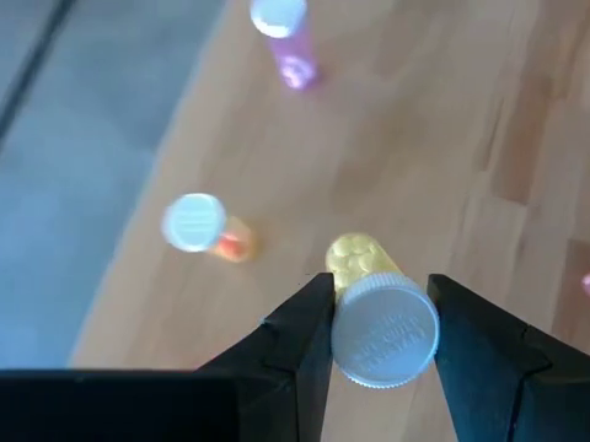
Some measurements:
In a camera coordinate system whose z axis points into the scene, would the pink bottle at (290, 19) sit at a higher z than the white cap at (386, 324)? Yes
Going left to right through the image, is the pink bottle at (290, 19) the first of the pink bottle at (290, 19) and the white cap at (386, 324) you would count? Yes
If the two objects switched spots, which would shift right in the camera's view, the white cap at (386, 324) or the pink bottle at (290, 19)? The pink bottle
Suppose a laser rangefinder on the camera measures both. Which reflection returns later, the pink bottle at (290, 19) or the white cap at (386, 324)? The pink bottle
